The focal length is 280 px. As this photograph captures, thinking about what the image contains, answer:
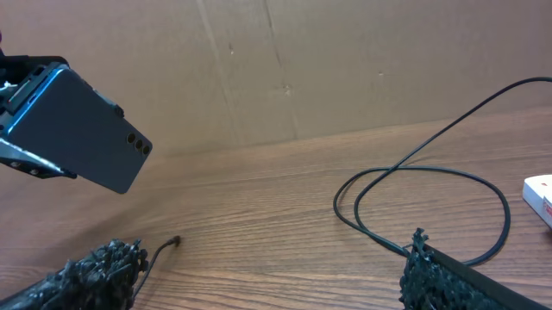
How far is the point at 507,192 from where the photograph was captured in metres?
0.339

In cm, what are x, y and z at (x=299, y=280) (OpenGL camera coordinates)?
(2.9, -13.9, -30.7)

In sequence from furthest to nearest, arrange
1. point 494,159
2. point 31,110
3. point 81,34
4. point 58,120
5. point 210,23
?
point 81,34 > point 210,23 > point 494,159 > point 58,120 > point 31,110

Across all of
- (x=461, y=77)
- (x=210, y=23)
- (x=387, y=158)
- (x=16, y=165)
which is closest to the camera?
(x=16, y=165)

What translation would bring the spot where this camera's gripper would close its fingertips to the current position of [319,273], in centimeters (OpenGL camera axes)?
(5.1, -9.7, -21.2)

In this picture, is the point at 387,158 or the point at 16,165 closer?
the point at 16,165

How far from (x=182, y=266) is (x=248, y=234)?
97 mm

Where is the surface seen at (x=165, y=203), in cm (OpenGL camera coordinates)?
(-21.0, -9.7, -54.2)

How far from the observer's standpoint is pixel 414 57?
52.1 cm

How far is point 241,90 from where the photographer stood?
25.22 inches

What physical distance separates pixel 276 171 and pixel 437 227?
0.963 ft

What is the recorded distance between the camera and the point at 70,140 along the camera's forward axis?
25.8 centimetres

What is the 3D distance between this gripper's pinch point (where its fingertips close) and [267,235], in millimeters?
301

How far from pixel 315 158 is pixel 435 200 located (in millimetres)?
234

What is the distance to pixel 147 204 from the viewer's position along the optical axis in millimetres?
561

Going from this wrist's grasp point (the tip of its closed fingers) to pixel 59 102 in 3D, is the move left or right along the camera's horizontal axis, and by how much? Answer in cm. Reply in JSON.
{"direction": "left", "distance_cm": 18.5}

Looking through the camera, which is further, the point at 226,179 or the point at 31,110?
the point at 226,179

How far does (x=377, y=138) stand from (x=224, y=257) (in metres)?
0.371

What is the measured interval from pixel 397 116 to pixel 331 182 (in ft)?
0.779

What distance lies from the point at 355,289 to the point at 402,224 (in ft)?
0.355

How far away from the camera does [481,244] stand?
0.285 metres

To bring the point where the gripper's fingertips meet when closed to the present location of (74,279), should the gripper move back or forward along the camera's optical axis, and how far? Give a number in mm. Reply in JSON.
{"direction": "back", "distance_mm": 28}

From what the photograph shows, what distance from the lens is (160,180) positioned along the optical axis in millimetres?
651

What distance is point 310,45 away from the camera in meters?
0.559

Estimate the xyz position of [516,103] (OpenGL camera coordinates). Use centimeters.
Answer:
(45.1, 9.3, -51.5)

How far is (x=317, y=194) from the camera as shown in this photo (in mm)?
440
